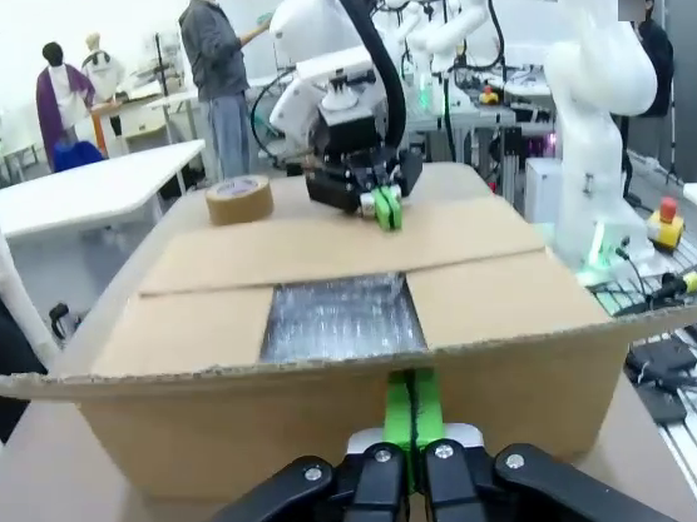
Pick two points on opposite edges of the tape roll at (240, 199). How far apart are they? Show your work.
Physical span ≈ 11.0 cm
Edge pixels: (208, 208), (271, 193)
Span in the image = √((271 - 208)² + (208 - 193)²) = 65 px
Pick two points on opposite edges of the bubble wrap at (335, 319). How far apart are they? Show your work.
Physical span ≈ 9.9 cm
Edge pixels: (268, 327), (413, 311)
Span in the image = √((413 - 268)² + (327 - 311)²) = 146 px
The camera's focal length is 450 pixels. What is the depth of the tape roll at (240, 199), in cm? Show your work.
Depth = focal length · physical span / span in the image = 450 · 11.0 / 65 = 76.2 cm
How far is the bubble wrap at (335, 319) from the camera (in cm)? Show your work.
Depth = focal length · physical span / span in the image = 450 · 9.9 / 146 = 30.5 cm
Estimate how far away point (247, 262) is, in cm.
38.0
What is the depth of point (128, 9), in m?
3.64
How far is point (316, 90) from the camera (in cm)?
46.0
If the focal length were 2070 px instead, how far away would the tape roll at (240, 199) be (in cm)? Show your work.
Depth = focal length · physical span / span in the image = 2070 · 11.0 / 65 = 350.3 cm
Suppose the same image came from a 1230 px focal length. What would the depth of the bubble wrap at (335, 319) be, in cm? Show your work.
Depth = focal length · physical span / span in the image = 1230 · 9.9 / 146 = 83.4 cm
